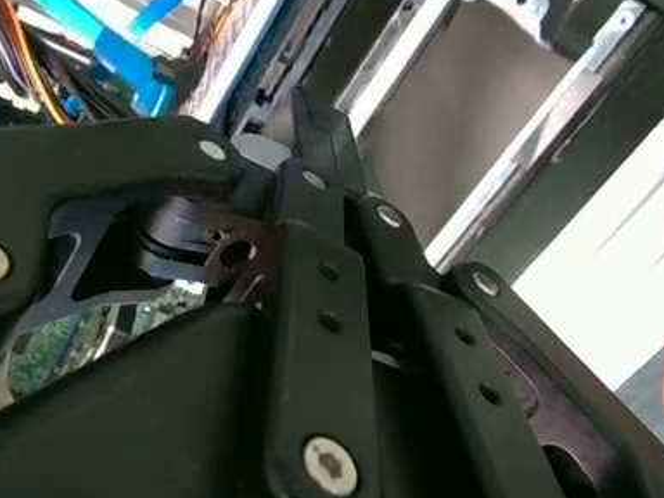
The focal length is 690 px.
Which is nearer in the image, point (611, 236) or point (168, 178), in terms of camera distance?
point (168, 178)

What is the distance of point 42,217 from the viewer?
0.08 m

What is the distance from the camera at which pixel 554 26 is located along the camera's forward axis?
177 millimetres

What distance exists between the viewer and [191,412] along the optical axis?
0.07m

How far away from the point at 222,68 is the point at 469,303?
0.11 metres

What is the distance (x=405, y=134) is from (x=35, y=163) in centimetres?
24.9

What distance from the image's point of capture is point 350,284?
0.10 m

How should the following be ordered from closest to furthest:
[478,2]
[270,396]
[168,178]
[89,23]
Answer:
[270,396] → [168,178] → [89,23] → [478,2]

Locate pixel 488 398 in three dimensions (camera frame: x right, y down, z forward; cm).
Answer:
(2.0, 1.9, 9.2)

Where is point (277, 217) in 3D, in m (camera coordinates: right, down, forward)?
(-0.009, -0.005, 0.106)

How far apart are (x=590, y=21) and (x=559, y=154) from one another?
3.5 cm

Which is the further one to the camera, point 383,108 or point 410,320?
point 383,108

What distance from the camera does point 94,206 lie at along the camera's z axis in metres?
0.09

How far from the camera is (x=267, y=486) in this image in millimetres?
63

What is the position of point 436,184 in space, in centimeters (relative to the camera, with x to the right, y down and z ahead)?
(4.0, -2.6, 27.3)

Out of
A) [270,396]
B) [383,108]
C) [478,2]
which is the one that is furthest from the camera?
[383,108]

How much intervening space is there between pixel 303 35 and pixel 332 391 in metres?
0.13

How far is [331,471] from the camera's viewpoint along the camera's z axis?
0.220 feet

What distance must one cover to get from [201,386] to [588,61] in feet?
0.48

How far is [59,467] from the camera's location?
6.0cm

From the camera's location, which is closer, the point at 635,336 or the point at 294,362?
the point at 294,362

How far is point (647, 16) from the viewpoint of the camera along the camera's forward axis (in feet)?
0.57

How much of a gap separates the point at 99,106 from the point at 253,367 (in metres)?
0.23
